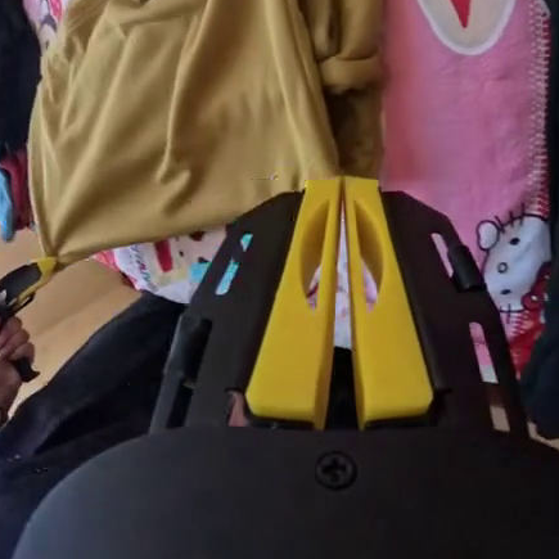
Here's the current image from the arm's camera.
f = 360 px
camera range to pixel (249, 292) (centimetres): 8.4
camera range to pixel (414, 314) (centimetres): 7.5
camera range to pixel (40, 17) (centimetres): 37.2
camera range to pixel (532, 147) (centimetres): 15.5
camera range to pixel (542, 273) (centimetres): 18.4
